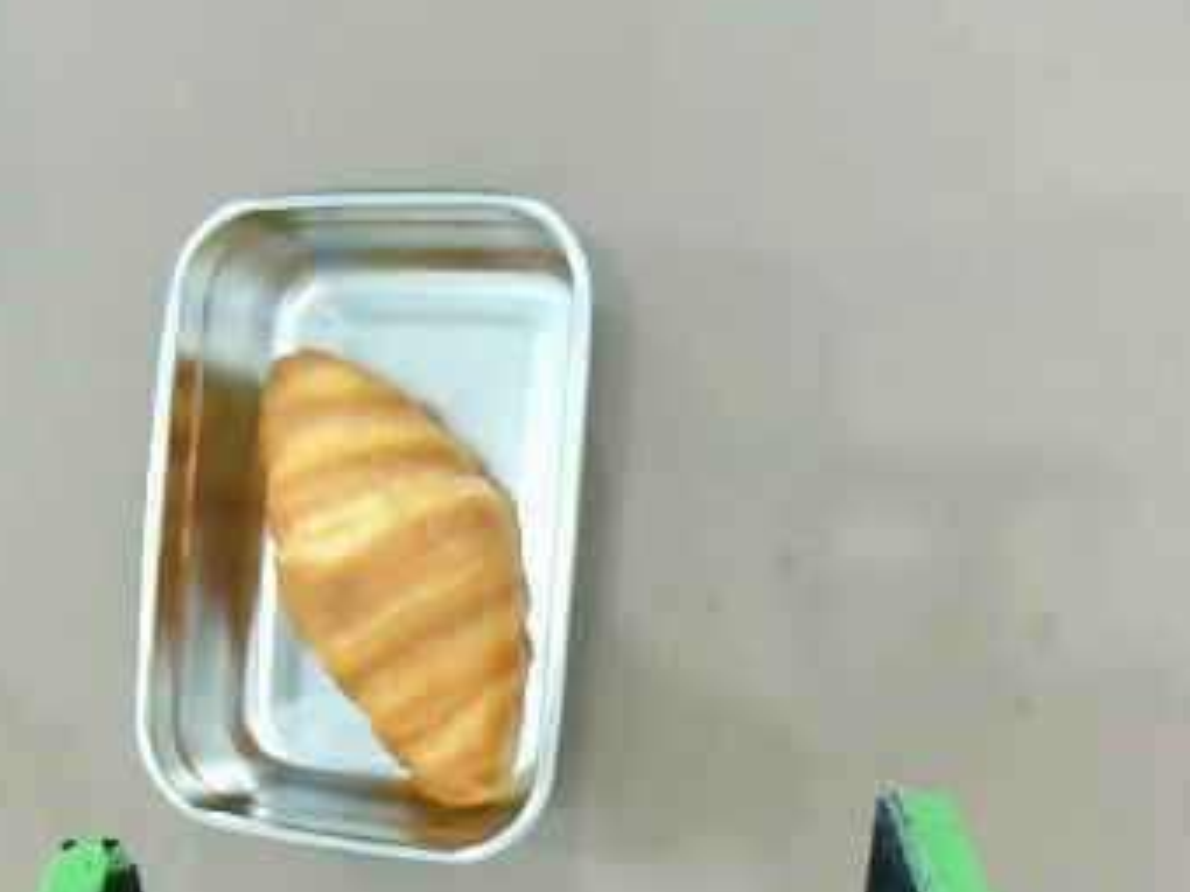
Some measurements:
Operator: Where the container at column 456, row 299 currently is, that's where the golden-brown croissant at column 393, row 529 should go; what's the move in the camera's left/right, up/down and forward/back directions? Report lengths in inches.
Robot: right by 0.6 inches, up by 2.9 inches, forward by 1.7 inches
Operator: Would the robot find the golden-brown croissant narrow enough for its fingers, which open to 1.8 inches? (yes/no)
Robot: no
